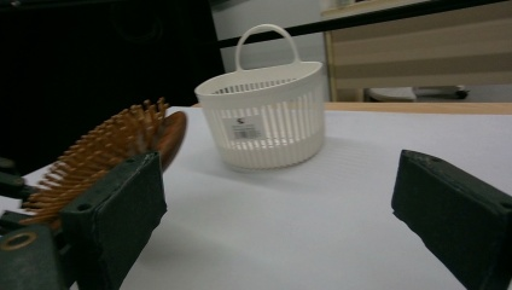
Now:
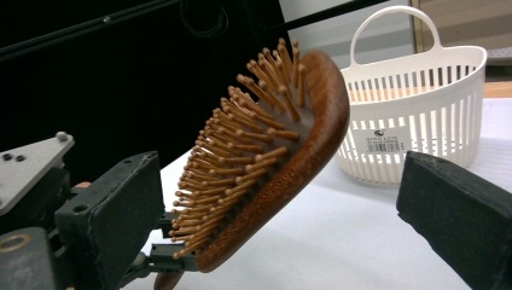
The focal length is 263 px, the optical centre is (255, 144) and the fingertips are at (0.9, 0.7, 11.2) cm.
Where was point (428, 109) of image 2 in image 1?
[273, 101]
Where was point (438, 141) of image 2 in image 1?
[286, 131]
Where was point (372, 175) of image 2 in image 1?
[241, 161]
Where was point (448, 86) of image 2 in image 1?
[286, 84]
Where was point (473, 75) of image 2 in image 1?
[307, 78]
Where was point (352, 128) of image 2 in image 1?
[221, 117]
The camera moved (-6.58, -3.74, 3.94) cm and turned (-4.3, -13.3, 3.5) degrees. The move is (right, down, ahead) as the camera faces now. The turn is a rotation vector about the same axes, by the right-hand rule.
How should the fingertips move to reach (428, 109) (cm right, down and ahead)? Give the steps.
Match in image 1: (273, 101)
Lens distortion: small
Corrected for the turn = (273, 101) rotated by (4.3, 13.3, -3.5) degrees = (334, 75)
Shift in x = 334 - 428 = -94 px
Pixels from centre = 334 - 255 = 79 px
Depth = (focal length * move right - pixels from centre * move ahead) / shift = (263 * (-6.58) - 79 * 3.94) / (-94) = (-1730.54 - 311.26) / (-94) = -2041.8 / (-94) = 21.7 cm
Right of the camera = (x - centre x) * depth / focal length = (428 - 255) * 21.7 / 263 = 14.3 cm
Down from the camera = (y - centre y) * depth / focal length = (109 - 144) * 21.7 / 263 = -2.9 cm
Offset = (right, down, depth) - fingertips = (14.3, -2.9, 21.7) - (0.9, 0.7, 11.2) = (13.4, -3.6, 10.5) cm
If I closed now, would that point be between the fingertips? no
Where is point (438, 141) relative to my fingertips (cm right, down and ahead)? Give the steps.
Match in image 1: (286, 131)
Lens distortion: small
Corrected for the turn = (286, 131) rotated by (4.3, 13.3, -3.5) degrees = (350, 106)
Shift in x = 350 - 438 = -88 px
Pixels from centre = 350 - 255 = 95 px
Depth = (focal length * move right - pixels from centre * move ahead) / shift = (263 * (-6.58) - 95 * 3.94) / (-88) = (-1730.54 - 374.3) / (-88) = -2104.84 / (-88) = 23.9 cm
Right of the camera ≈ 16.9 cm
Down from the camera ≈ -0.3 cm
Offset = (right, down, depth) - fingertips = (16.9, -0.3, 23.9) - (0.9, 0.7, 11.2) = (16.0, -1.0, 12.7) cm
If I closed now, would that point be between the fingertips? no
